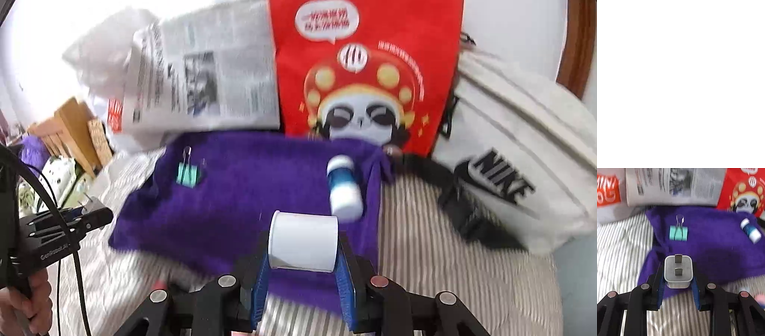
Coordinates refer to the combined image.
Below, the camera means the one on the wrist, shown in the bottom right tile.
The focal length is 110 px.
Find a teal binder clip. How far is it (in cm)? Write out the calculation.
Position in the image: (679, 233)
Opposite edges: (678, 240), (680, 214)
Size in the image = √((680 − 678)² + (240 − 214)²) = 26 px
Real size ≈ 6.2 cm
Distance = focal length × real size ÷ size in the image = 110 × 6.2 ÷ 26 = 26.2 cm
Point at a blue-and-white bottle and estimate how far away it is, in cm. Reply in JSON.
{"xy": [750, 230], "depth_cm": 28.3}
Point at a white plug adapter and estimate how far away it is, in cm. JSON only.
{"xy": [678, 273], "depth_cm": 9.3}
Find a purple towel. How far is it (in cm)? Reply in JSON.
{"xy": [715, 249], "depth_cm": 25.5}
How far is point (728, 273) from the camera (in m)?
0.216
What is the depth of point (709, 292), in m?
0.070
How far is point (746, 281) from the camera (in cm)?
20.5
